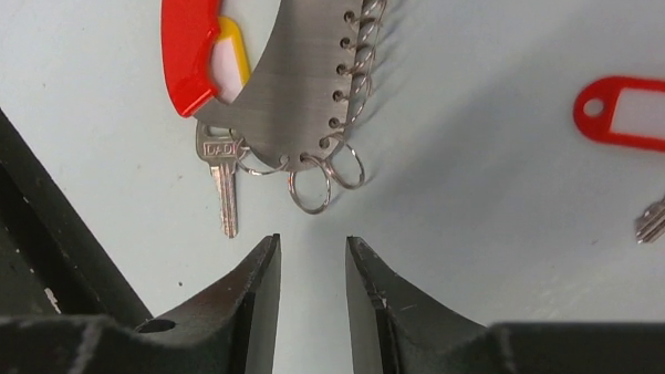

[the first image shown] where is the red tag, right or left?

right

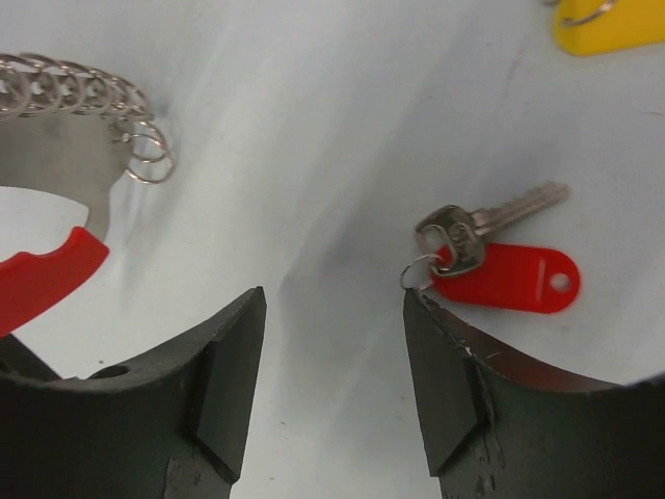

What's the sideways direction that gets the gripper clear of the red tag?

left

